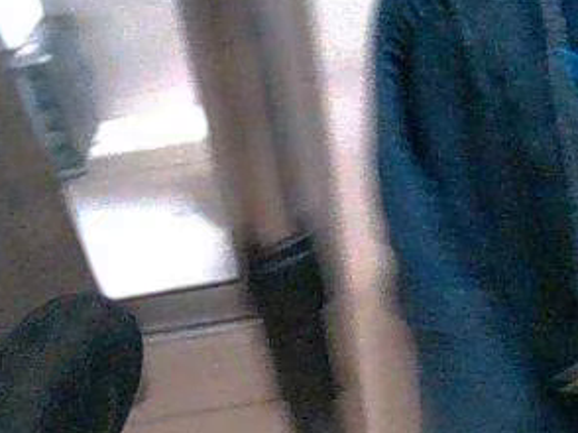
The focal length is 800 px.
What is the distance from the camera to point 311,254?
0.26 meters

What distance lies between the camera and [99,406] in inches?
3.37

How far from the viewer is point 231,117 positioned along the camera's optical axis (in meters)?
0.24

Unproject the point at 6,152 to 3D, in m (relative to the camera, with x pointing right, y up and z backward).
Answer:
(-0.331, 0.073, -0.949)

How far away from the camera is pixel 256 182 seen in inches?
9.76

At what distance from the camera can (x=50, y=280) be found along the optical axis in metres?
1.03

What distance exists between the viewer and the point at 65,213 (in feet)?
3.30

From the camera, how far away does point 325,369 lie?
11.36 inches

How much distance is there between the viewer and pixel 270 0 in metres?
0.22

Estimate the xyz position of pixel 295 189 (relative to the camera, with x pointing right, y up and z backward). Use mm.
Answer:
(2, 8, -246)

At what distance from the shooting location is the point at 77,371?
81mm
